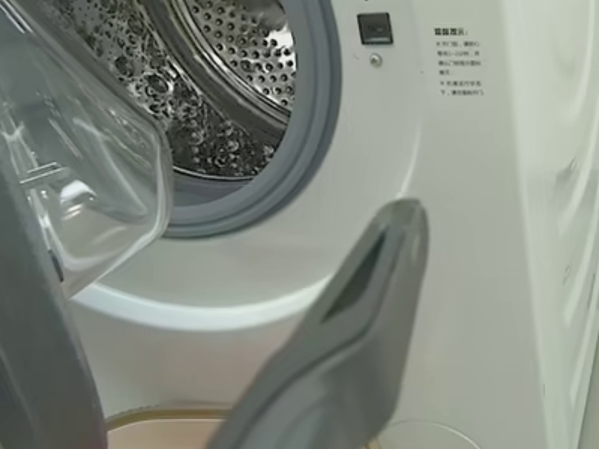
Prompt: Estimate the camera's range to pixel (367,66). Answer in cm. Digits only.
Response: 46.6

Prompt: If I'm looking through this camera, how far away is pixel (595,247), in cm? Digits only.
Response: 72.0

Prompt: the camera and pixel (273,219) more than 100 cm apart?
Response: No.

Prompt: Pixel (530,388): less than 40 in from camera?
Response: Yes.

